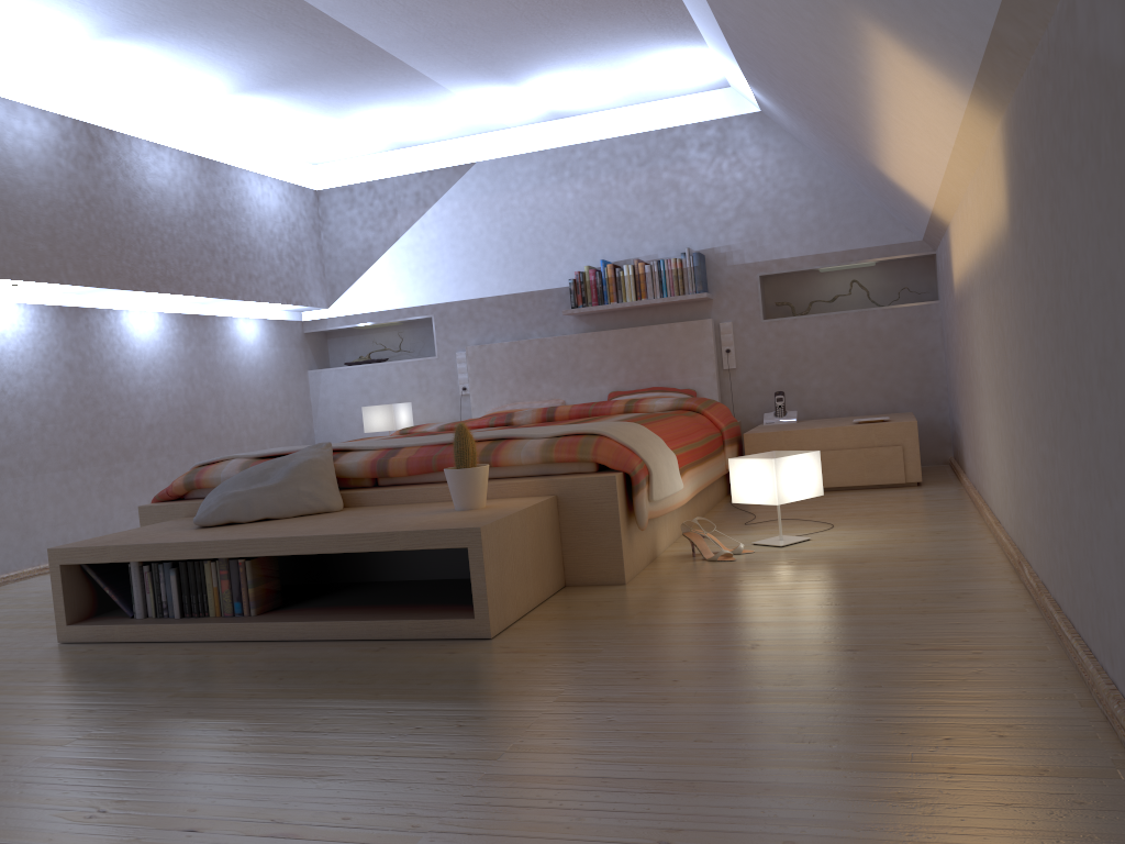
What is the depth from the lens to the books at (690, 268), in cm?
595.8
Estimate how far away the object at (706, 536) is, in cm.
348.1
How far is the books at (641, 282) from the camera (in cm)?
605.0
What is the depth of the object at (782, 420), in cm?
574.1
